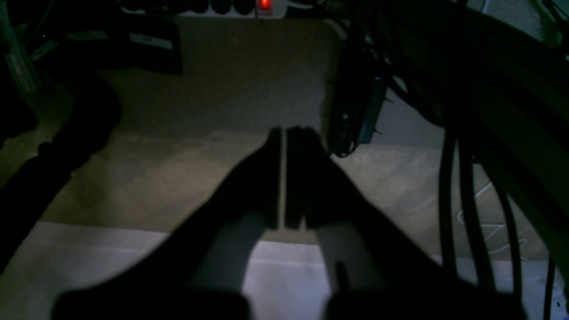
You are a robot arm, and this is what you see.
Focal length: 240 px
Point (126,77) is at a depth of 25 inches.
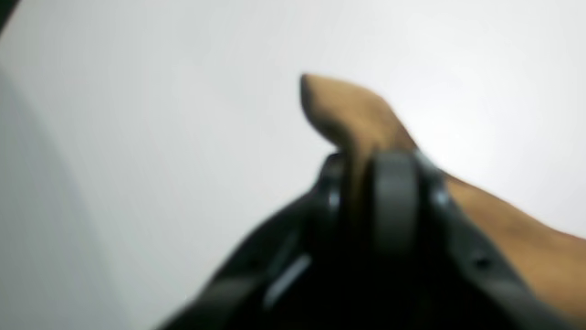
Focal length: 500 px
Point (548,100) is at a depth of 10 inches.
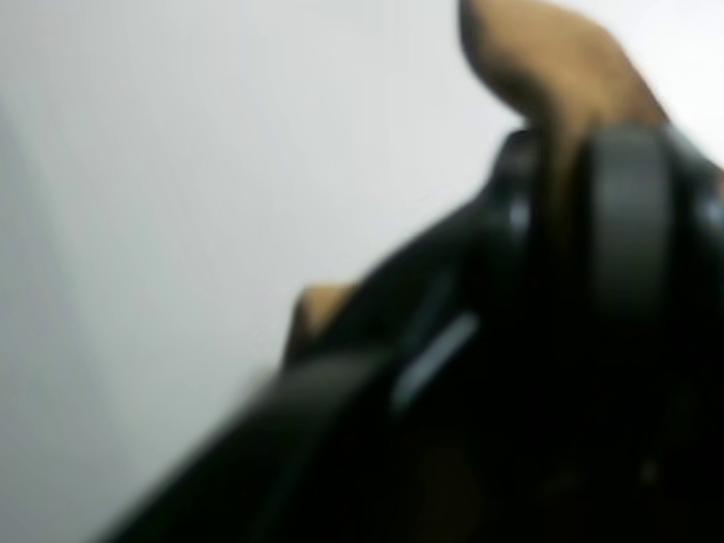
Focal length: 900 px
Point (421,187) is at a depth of 9 inches.
